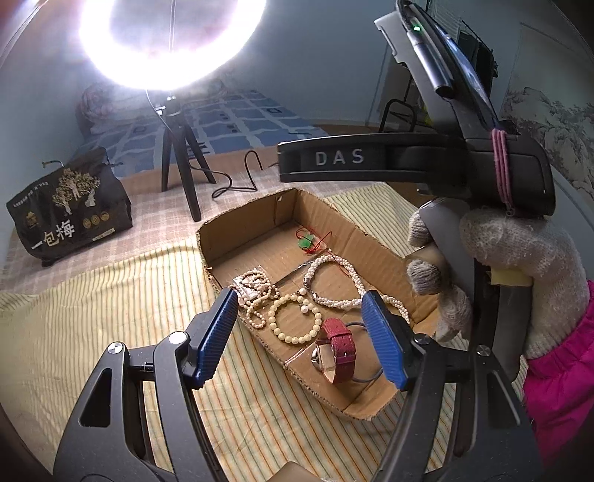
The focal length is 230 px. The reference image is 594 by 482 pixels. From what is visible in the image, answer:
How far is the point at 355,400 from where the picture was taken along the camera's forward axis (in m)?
0.18

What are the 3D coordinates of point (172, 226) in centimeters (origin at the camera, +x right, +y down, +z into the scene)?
(-20.1, -1.2, 33.1)

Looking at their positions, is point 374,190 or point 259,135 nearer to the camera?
point 374,190

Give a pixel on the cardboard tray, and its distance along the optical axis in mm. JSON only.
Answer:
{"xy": [245, 226], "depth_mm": 301}

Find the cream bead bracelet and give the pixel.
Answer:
(297,321)

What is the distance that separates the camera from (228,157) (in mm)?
508

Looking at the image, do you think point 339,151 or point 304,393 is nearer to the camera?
point 339,151

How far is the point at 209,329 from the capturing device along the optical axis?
8.4 centimetres

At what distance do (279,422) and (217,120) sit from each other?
90.8cm

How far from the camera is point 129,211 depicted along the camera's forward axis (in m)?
0.32

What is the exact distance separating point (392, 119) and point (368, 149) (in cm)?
245.8

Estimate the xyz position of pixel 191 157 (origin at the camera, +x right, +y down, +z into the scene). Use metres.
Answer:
(-0.277, -0.200, 0.531)

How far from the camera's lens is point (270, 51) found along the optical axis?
1205 millimetres

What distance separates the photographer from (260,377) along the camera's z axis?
197 millimetres

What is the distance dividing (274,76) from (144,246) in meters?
1.58

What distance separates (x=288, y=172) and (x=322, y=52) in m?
1.85

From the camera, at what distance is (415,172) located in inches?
2.97

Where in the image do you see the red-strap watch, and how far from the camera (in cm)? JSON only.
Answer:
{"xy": [336, 352], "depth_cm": 16.8}

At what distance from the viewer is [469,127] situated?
0.06 metres

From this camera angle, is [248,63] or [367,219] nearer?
[367,219]
